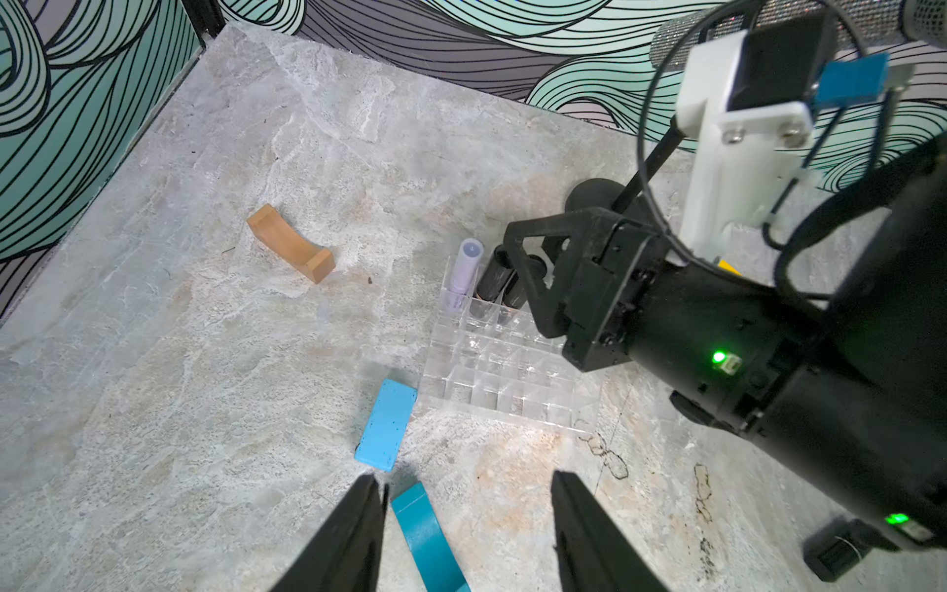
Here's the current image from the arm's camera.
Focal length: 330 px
<question>If the camera had to face the wooden block at <293, 243> squarely, which way would it rotate, left or right?</question>
<answer>Left</answer>
<question>Coming at the wooden block at <293, 243> from the side opposite the gripper: is that from the right or left in the image?</question>
<answer>Left</answer>
